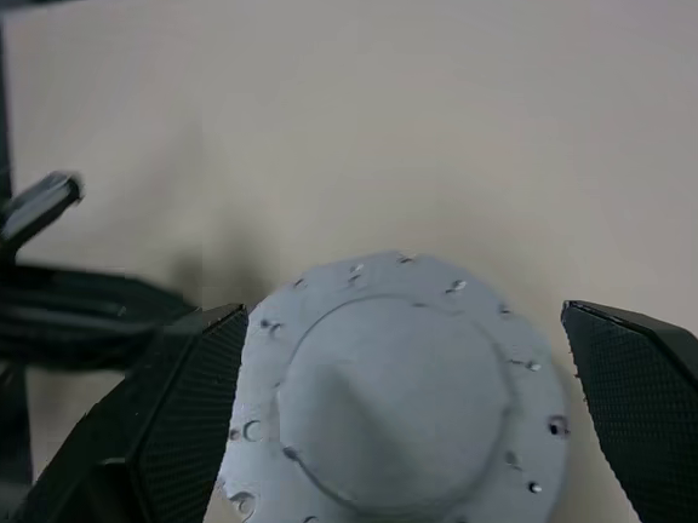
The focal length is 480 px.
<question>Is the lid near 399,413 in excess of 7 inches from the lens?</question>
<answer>nope</answer>
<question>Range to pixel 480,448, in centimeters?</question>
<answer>roughly 10.8 centimeters</answer>
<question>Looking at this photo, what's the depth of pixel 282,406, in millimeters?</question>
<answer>roughly 119 millimeters</answer>
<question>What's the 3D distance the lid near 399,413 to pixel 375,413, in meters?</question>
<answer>roughly 0.006 meters</answer>
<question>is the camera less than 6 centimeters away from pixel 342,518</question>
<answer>nope</answer>
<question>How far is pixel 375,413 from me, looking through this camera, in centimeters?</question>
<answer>roughly 11.3 centimeters</answer>
